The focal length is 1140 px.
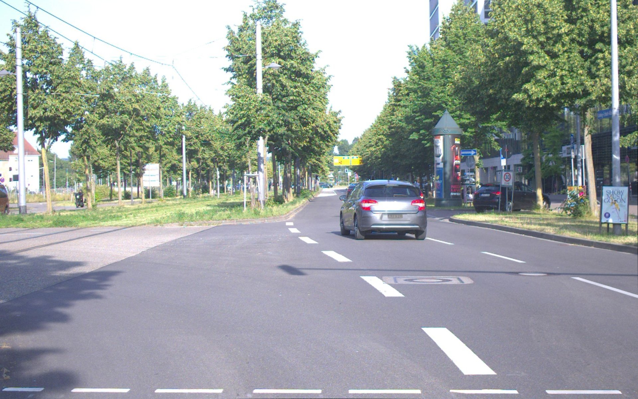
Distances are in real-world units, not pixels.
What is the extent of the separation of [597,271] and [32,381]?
12355 mm

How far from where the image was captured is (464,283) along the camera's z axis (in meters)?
16.7

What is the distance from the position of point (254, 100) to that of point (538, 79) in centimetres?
1460

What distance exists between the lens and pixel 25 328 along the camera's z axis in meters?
11.5

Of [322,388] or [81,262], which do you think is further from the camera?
[81,262]

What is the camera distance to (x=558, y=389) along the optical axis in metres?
8.26

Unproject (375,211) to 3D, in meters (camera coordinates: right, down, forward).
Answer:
(1.38, 0.37, 26.77)

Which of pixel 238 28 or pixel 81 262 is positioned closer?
pixel 81 262

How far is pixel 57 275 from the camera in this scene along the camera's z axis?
1789 cm

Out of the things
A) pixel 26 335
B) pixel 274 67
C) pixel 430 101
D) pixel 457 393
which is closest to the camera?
pixel 457 393

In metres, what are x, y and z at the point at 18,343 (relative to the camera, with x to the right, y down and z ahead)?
(-2.76, 1.36, 10.54)

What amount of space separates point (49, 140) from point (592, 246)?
37.4 m

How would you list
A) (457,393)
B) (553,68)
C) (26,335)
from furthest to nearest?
(553,68), (26,335), (457,393)

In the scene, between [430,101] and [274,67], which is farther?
[430,101]

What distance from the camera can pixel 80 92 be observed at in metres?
57.4

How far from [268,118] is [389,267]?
96.7ft

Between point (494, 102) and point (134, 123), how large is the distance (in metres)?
37.0

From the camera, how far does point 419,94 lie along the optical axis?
257 ft

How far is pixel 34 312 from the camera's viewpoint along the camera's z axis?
41.8 feet

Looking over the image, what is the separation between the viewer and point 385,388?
8417mm

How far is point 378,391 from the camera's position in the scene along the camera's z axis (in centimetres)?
832

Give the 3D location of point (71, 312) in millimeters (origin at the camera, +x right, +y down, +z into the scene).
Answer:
(-2739, 1299, 12708)

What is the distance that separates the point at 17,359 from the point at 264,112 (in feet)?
126
